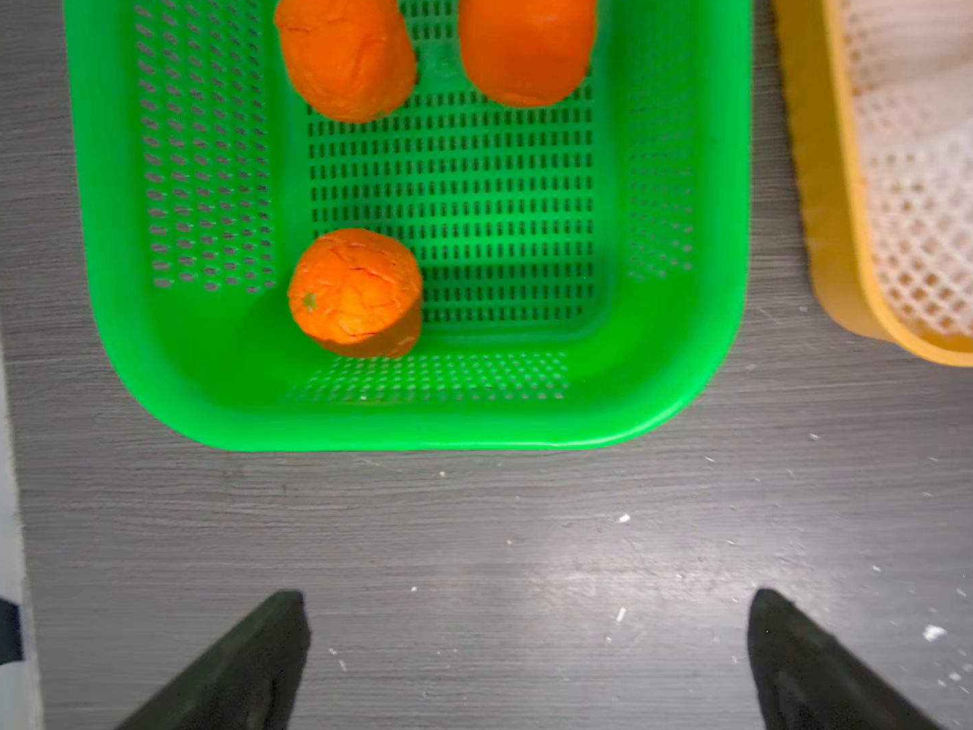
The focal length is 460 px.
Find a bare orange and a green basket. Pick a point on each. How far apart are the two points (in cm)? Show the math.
Bare orange: pixel (356, 285), depth ≈ 21.6 cm
Green basket: pixel (568, 217), depth ≈ 26.4 cm
Difference across the image ≈ 11.5 cm
Depth difference = 26.4 − 21.6 = 4.8 cm
Total distance = √(difference across the image² + depth difference²) = √(11.5² + 4.8²) = 12.5 cm
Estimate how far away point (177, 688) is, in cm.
6.7
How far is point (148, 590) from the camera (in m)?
0.299
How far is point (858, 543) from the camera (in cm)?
26.7
